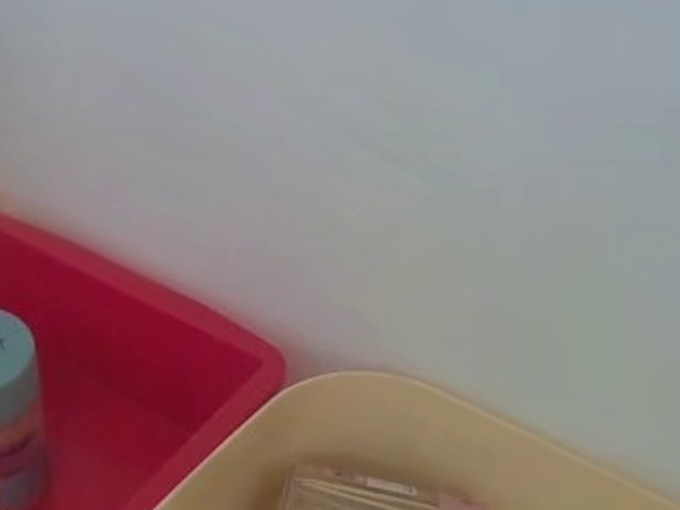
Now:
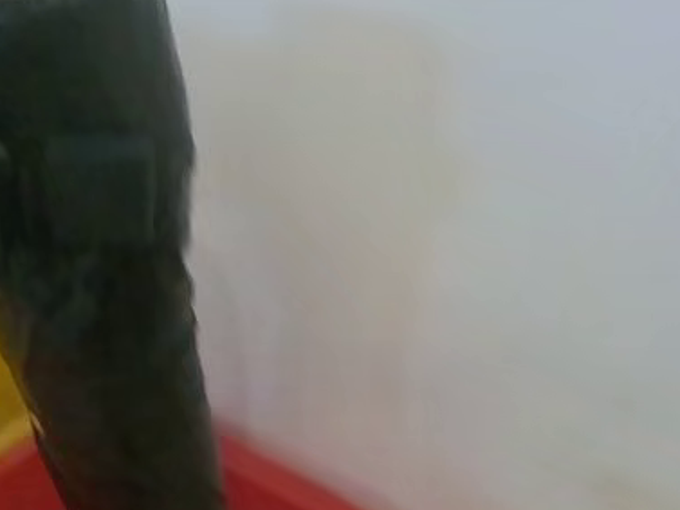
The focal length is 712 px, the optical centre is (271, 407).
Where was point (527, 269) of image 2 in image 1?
[380, 54]
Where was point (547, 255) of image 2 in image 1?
[398, 37]
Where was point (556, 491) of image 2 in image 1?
[409, 290]
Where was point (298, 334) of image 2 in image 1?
[166, 140]
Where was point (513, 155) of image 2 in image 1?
out of view
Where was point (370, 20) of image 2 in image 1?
out of view
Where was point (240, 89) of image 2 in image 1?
out of view
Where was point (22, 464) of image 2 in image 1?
out of view
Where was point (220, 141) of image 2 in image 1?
out of view
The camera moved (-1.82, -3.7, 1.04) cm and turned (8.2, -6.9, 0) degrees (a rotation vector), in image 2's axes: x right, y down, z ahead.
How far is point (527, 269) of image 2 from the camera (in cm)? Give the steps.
In image 1: (380, 54)
Lens distortion: small
Without the rotation = (380, 54) rotated by (-8.2, 6.9, 0) degrees = (461, 166)
Disparity in y = 166 - 269 = -103 px
Pixels from centre = 166 - 407 = -241 px
Depth = (focal length × move down - pixels from centre × move ahead) / disparity = (712 × (-3.7) - (-241) × 1.04) / (-103) = (-2634.4 - (-250.64)) / (-103) = -2383.76 / (-103) = 23.1 cm
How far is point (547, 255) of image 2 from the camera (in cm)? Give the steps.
In image 1: (398, 37)
Lens distortion: small
Without the rotation = (398, 37) rotated by (-8.2, 6.9, 0) degrees = (478, 150)
Disparity in y = 150 - 255 = -105 px
Pixels from centre = 150 - 407 = -257 px
Depth = (focal length × move down - pixels from centre × move ahead) / disparity = (712 × (-3.7) - (-257) × 1.04) / (-105) = (-2634.4 - (-267.28)) / (-105) = -2367.12 / (-105) = 22.5 cm
